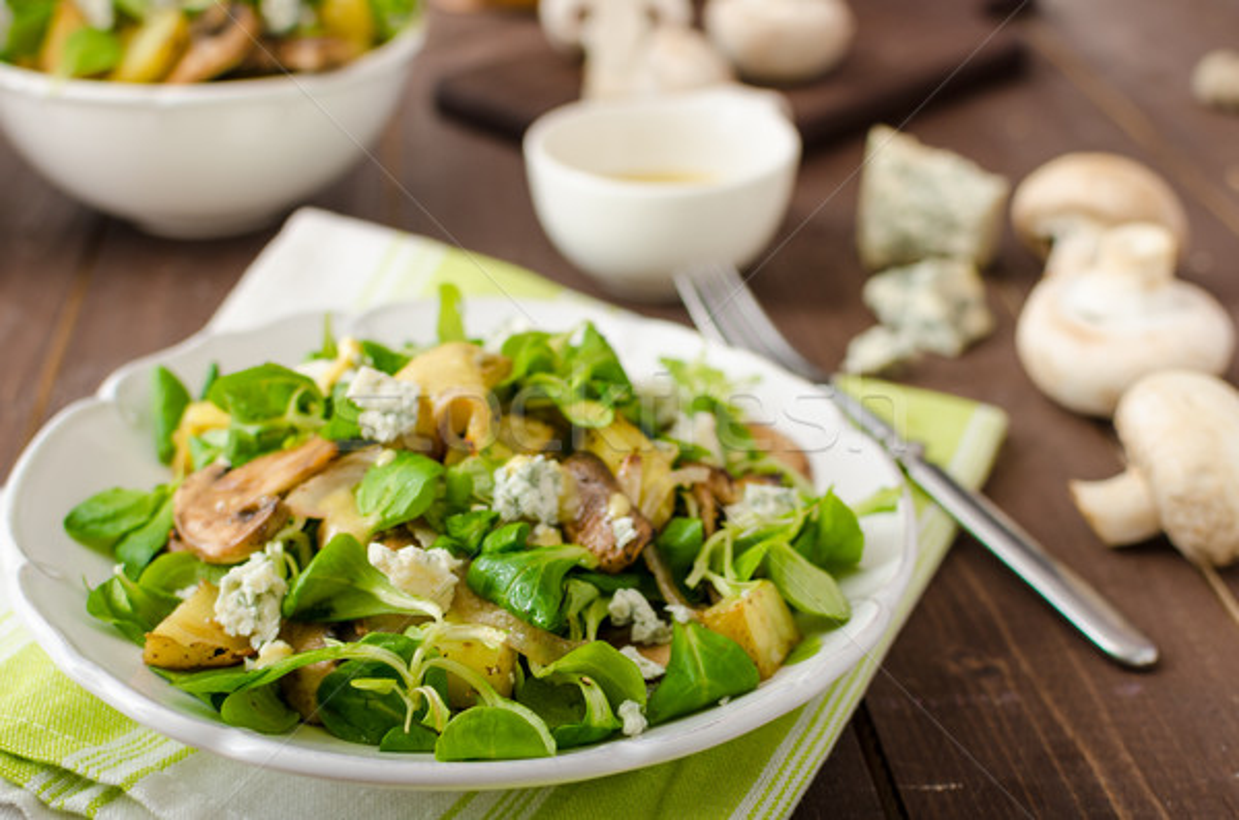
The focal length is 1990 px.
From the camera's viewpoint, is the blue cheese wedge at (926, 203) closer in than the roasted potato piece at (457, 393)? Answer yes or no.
No.
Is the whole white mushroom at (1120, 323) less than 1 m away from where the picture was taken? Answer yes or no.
Yes.
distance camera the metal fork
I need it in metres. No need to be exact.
The camera is 0.54 m from the metal fork.
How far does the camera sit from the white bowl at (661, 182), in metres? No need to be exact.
The depth is 0.69 m.
